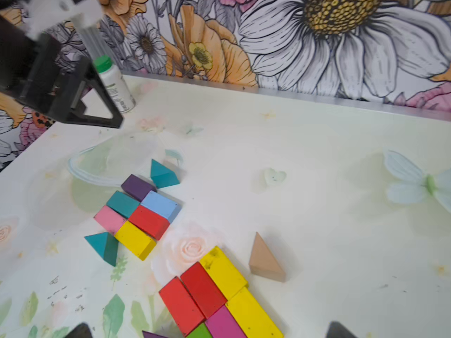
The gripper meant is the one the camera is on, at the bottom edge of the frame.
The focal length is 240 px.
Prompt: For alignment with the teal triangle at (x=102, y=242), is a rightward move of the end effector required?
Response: No.

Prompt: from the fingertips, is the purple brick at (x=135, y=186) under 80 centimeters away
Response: Yes.

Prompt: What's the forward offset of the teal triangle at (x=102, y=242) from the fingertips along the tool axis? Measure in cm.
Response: 20.8

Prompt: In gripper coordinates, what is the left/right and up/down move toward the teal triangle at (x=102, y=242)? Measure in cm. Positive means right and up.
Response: (-15.0, -11.2)

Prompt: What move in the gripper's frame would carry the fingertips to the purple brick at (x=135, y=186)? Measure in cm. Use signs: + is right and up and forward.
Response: (-12.3, -7.0, 29.4)

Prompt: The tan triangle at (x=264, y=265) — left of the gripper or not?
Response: No.

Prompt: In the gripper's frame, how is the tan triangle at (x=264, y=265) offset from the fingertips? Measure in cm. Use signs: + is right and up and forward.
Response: (6.1, -9.1, 14.0)

